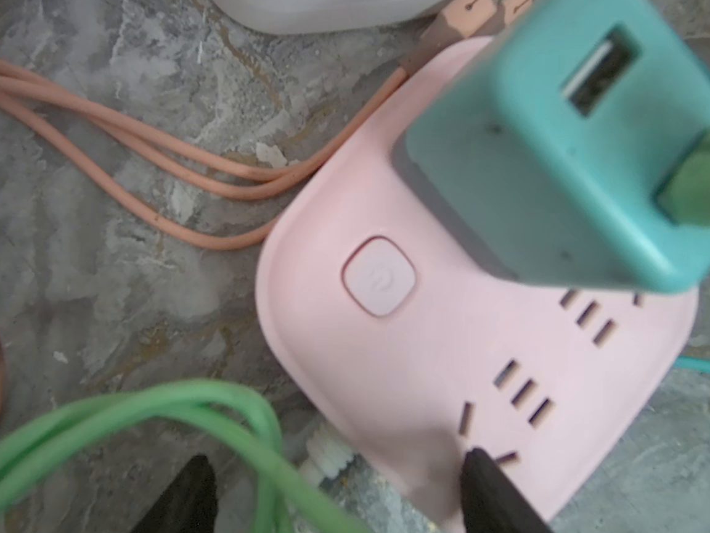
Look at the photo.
**Question:** Of the two objects the teal plug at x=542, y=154 and the square button, which is shorter lengthwise in real life?
**Answer:** the square button

**Question:** Which side of the image would the square button move toward on its way to the teal plug, the left or the right?
**Answer:** right

**Question:** Which way does the square button need to move relative to the camera to reach the teal plug, farther or closer?
**Answer:** closer

**Question:** Please state whether the square button is down or up from the teal plug in the image frame.
**Answer:** down

